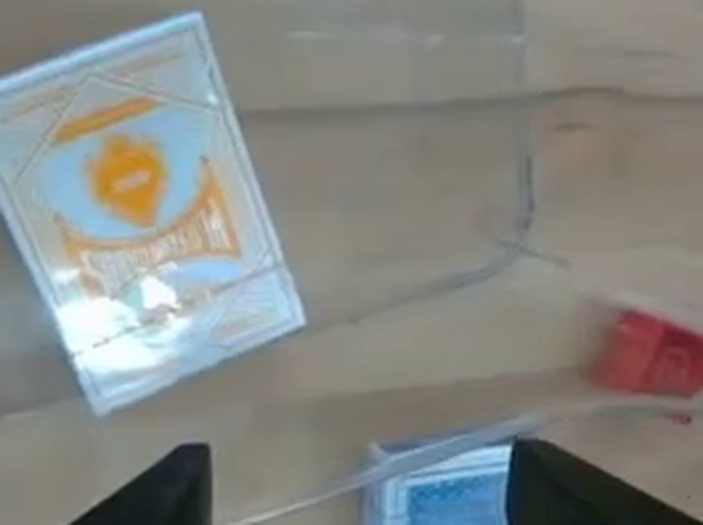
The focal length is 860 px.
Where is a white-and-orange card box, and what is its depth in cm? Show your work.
Location: (104, 133)
Opposite edges: (74, 51), (201, 368)
Apparent size = sqrt((201 - 74)**2 + (368 - 51)**2) = 341 px
Physical size ~ 9.0 cm
Distance from the camera = focal length * physical size / apparent size = 860 * 9.0 / 341 = 22.7 cm
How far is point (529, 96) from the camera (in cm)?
28.3
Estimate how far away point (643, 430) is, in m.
0.336
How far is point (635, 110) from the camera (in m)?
0.298
